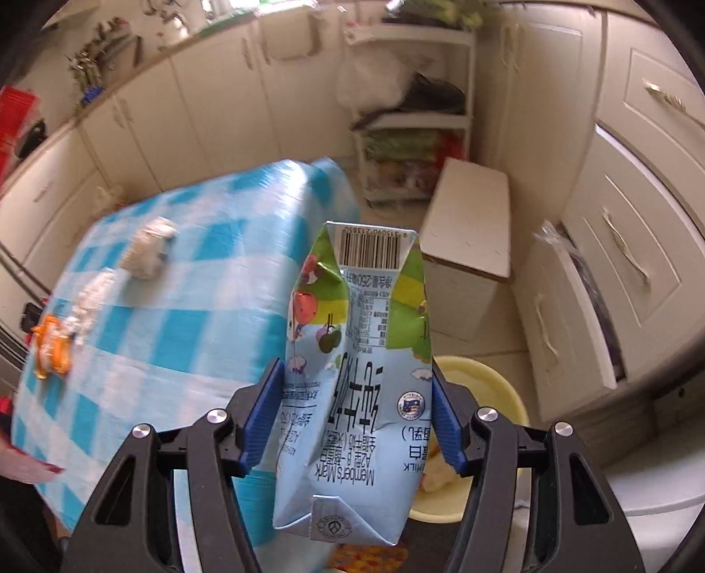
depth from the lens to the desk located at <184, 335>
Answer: 0.190 meters
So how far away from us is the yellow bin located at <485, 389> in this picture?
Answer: 0.339 meters
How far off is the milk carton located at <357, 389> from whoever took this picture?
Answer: 0.091 meters
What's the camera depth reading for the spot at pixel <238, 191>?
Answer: 0.298 meters
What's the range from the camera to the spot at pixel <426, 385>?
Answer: 0.092 meters
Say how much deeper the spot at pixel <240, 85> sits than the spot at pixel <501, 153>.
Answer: 0.122 meters
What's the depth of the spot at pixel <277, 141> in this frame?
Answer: 0.977 meters
